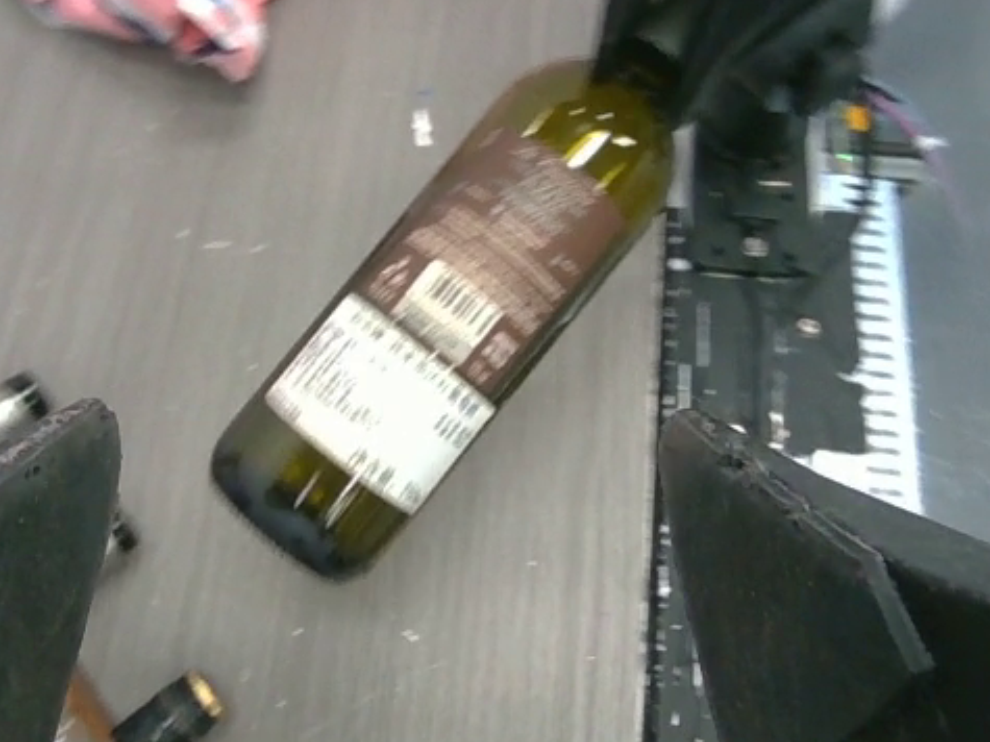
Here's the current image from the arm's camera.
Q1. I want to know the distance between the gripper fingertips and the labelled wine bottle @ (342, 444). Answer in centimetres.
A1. 15.1

